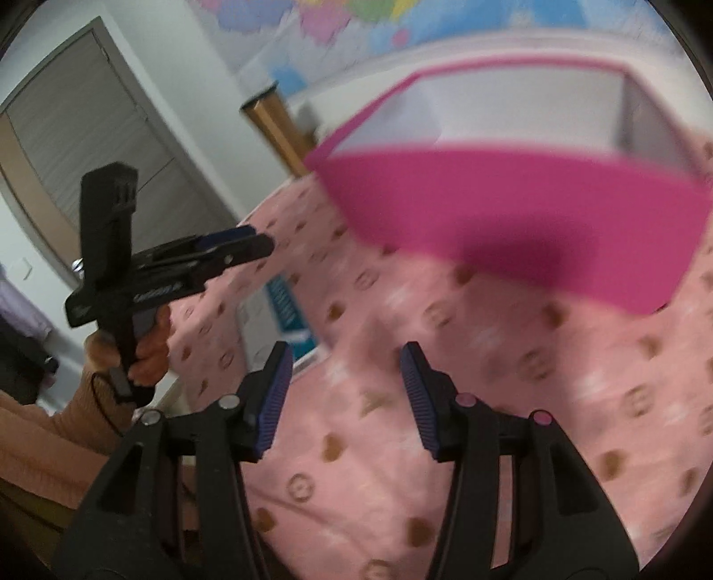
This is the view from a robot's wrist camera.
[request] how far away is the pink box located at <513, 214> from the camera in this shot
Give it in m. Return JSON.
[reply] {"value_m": 0.125}
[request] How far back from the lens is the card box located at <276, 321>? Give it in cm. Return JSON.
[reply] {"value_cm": 23.3}
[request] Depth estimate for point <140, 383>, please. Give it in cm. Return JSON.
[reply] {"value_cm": 17.7}
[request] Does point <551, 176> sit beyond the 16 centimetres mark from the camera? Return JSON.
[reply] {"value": false}
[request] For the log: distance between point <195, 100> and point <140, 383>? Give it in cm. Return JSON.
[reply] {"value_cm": 108.1}
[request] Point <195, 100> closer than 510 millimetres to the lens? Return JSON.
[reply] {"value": false}
